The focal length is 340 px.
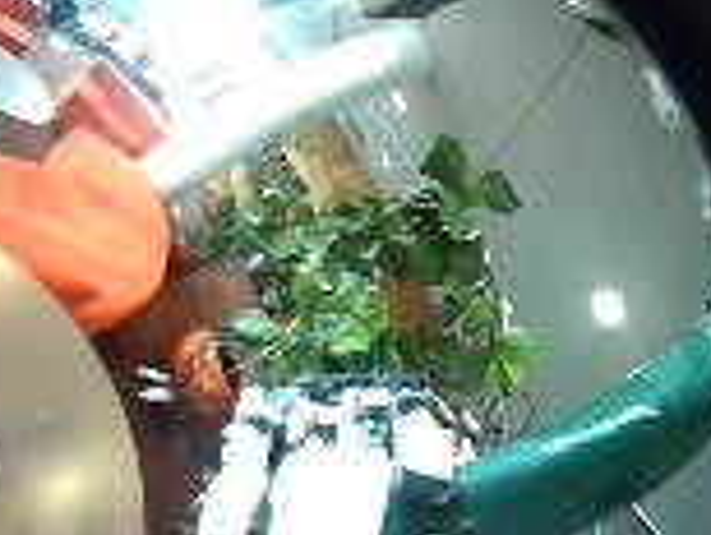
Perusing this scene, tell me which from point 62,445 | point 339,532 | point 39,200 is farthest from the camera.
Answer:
point 39,200

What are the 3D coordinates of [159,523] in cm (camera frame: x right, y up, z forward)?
(-89.0, -128.8, 123.4)

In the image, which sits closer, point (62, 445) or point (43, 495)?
point (43, 495)

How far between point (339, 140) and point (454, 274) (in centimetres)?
570.3

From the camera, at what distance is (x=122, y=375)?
5.085 feet

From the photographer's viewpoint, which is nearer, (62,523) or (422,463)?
(422,463)

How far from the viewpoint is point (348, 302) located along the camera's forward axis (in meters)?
1.266

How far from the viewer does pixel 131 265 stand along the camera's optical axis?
159.3 centimetres

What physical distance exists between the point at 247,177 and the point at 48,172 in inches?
125.24

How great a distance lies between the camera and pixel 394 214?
6.949ft

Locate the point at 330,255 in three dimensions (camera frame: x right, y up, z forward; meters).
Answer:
(-0.153, 0.069, 2.311)

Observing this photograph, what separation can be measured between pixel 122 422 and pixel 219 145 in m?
2.823

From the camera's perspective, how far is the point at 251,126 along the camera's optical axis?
300.0cm

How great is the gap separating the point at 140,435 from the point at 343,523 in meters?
1.927

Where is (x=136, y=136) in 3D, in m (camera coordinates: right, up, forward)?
(-1.705, 1.320, 2.779)

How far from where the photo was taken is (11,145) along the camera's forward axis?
187.6cm

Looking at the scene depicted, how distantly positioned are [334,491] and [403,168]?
599.3 centimetres

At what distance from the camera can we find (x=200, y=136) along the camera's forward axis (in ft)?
9.424

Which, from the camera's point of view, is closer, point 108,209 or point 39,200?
point 39,200

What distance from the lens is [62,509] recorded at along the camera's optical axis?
285 mm

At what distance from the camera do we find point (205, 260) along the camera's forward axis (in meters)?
3.136

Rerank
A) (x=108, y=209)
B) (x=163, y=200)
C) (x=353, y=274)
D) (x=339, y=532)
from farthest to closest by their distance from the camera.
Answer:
(x=163, y=200) → (x=353, y=274) → (x=108, y=209) → (x=339, y=532)

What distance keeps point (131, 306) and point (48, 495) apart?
4.266 ft
